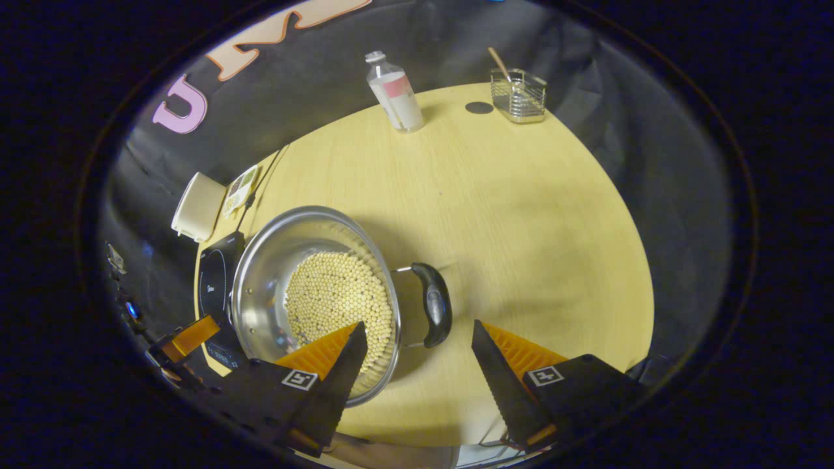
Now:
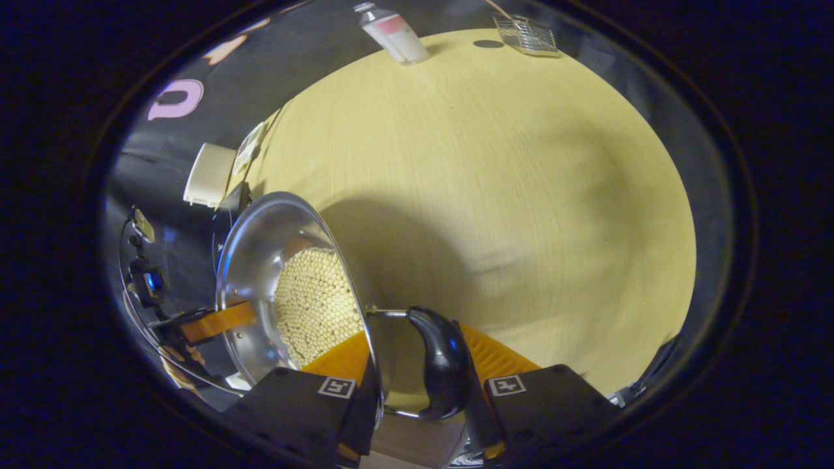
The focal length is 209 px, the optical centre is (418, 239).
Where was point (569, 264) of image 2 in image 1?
[539, 326]
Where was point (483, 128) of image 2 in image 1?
[470, 212]
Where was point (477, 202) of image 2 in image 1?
[464, 281]
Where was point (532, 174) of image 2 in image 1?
[510, 255]
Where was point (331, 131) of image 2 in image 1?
[328, 196]
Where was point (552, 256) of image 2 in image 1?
[524, 321]
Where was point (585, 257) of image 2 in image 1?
[552, 319]
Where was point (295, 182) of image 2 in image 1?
hidden
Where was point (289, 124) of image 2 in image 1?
[284, 176]
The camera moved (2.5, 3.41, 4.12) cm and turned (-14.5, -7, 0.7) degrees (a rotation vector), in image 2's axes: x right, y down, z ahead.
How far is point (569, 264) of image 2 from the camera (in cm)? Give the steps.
In image 1: (539, 326)
Lens distortion: too large to triangulate
Depth ≈ 14.9 cm
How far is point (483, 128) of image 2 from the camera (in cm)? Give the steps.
In image 1: (470, 212)
Lens distortion: too large to triangulate
Depth ≈ 18.8 cm
